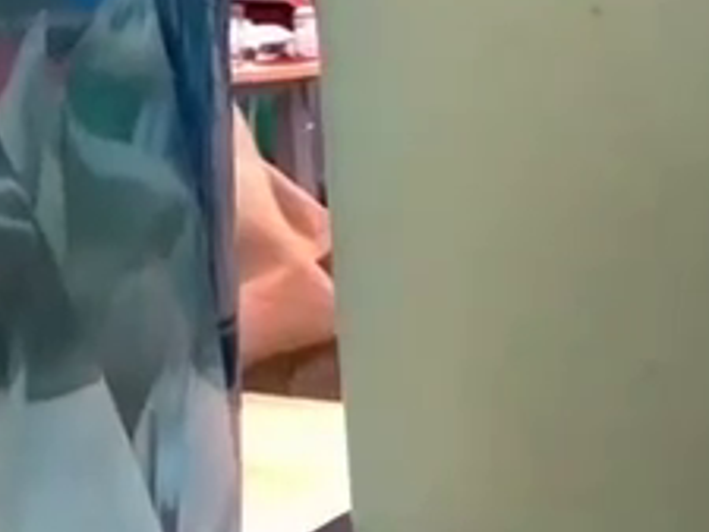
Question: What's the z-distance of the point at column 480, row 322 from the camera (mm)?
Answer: 64 millimetres.

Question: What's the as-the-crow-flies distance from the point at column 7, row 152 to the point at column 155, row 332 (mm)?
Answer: About 29 millimetres, straight-line.

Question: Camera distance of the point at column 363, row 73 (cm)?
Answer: 7.0 centimetres or so.

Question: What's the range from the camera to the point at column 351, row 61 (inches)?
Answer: I'd say 2.8 inches.

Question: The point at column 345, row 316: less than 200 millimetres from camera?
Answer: yep

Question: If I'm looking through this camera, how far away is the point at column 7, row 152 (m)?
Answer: The depth is 0.120 metres.

